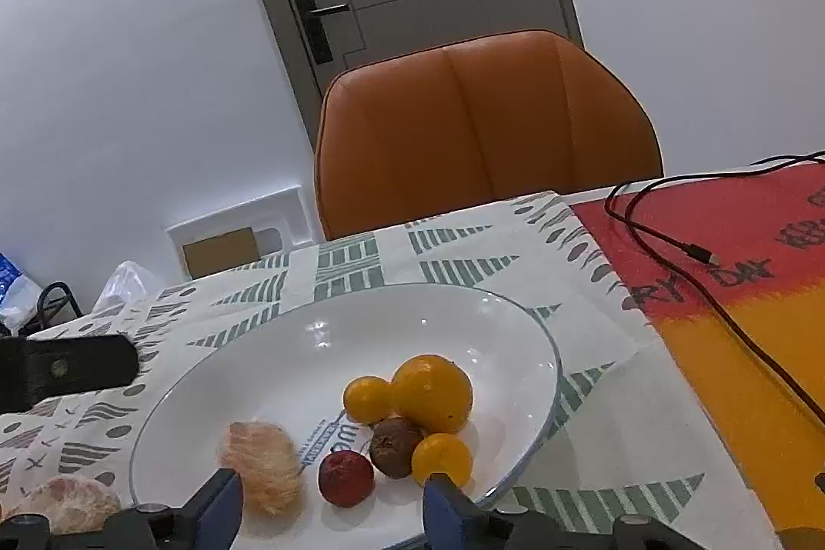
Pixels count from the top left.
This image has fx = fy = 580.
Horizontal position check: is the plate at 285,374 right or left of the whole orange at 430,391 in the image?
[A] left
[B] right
[A]
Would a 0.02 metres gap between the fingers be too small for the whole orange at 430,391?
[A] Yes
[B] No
[A]
